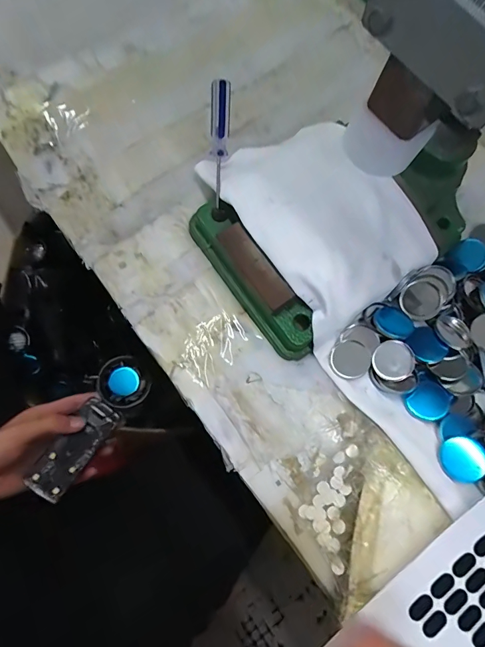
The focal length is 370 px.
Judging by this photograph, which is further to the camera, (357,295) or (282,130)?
(282,130)

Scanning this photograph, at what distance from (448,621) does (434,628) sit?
0.034ft

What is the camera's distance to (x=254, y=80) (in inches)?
15.05

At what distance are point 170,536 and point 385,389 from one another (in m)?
0.295

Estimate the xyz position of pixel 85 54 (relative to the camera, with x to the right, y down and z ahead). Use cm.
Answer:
(-16.1, -27.5, 37.9)

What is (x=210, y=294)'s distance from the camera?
0.318m

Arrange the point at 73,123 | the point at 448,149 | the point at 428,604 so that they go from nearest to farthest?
the point at 428,604 → the point at 448,149 → the point at 73,123

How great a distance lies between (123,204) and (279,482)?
26.3 cm

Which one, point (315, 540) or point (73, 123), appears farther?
point (73, 123)

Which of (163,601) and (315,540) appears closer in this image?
(315,540)

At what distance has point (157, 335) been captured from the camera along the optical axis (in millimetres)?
306

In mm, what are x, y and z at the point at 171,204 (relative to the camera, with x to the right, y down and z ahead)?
(-64, -107, 331)

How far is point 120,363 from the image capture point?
1.354ft

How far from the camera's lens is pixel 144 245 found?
324mm

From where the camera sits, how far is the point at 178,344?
30.4cm

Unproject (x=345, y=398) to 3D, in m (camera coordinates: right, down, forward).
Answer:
(0.083, 0.060, 0.298)

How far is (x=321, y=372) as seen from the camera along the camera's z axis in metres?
0.307

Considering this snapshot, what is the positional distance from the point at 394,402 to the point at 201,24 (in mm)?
420

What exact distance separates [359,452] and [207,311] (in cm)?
16.1

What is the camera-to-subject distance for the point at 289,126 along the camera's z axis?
0.364 metres

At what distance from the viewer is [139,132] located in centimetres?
34.3

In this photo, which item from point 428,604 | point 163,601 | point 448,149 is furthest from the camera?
point 163,601

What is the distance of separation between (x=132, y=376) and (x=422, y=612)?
316 mm
